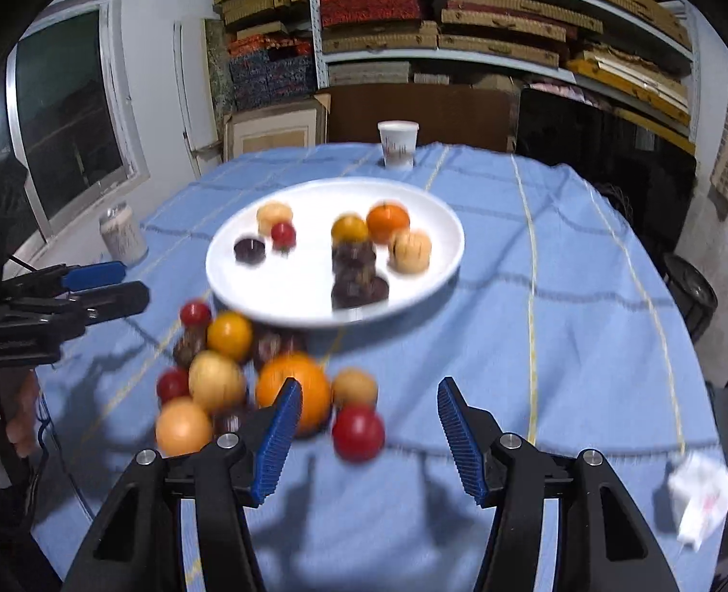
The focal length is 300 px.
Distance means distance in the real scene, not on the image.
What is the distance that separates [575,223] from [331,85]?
1.347m

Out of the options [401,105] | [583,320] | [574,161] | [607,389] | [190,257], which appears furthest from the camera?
[401,105]

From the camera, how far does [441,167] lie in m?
0.509

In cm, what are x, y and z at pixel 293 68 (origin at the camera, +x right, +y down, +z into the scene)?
(-37.7, -120.1, 119.0)

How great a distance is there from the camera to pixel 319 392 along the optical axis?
0.159 meters

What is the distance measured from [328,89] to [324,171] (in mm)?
998

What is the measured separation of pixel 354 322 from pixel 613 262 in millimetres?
322

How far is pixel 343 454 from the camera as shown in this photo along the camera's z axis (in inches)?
5.86

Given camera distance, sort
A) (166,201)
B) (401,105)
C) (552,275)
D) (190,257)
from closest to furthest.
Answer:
(552,275), (190,257), (166,201), (401,105)

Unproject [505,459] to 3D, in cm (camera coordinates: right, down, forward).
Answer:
(3.8, 4.4, 6.4)

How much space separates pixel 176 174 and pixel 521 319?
5.445 ft

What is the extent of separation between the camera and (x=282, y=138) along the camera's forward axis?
1.301 m

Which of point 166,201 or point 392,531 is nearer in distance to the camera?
point 392,531

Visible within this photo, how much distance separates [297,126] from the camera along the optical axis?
1255mm

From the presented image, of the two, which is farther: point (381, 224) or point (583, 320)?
point (381, 224)

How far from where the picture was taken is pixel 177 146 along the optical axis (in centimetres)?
118.1

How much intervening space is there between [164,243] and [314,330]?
1.091ft

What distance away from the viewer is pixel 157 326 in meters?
0.250

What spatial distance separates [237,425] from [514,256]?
28.2cm

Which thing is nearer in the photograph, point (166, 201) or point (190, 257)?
point (190, 257)

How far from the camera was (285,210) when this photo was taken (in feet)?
1.052

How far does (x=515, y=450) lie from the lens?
65 millimetres

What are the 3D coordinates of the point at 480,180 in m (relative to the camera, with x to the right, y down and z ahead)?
(0.202, -0.203, 0.462)
